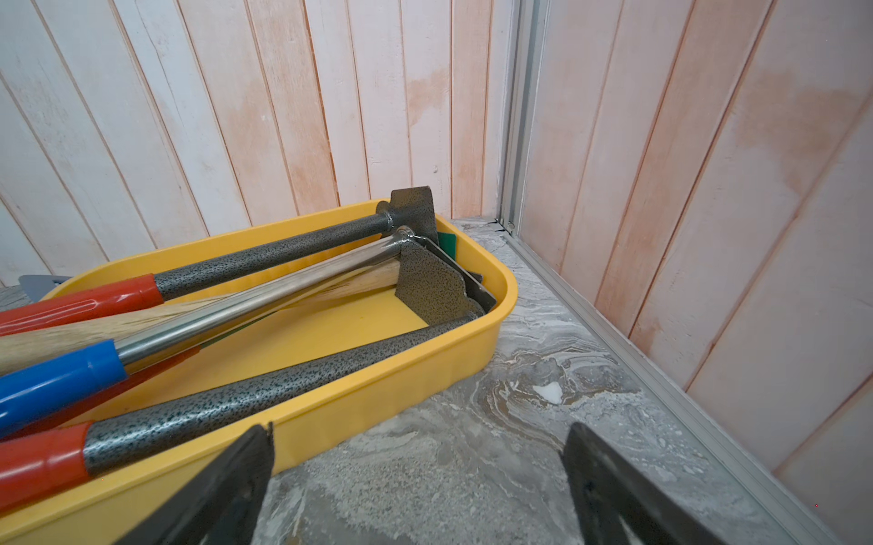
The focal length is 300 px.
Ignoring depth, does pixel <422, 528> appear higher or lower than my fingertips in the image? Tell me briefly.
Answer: In the image, pixel <422, 528> appears lower than the fingertips.
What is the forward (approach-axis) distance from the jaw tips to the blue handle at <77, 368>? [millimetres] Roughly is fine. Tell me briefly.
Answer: 61 millimetres.
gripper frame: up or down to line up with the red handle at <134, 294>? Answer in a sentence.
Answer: In the tool frame, the vertical direction toward the red handle at <134, 294> is down.
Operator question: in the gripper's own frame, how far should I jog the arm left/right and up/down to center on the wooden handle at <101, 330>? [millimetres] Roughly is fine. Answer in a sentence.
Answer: Shift 202 millimetres to the left and 31 millimetres down.
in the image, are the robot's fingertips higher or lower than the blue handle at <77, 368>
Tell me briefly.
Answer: In the image, the robot's fingertips appear lower than the blue handle at <77, 368>.
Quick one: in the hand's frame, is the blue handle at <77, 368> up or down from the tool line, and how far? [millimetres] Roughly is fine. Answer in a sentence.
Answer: For the arm to point straight at the blue handle at <77, 368>, its up/down shift in gripper coordinates is 31 millimetres down.
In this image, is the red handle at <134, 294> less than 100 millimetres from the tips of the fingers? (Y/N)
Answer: N.
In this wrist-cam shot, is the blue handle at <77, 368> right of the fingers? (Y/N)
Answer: N.
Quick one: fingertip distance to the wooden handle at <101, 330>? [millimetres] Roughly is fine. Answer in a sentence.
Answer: It's 224 millimetres.
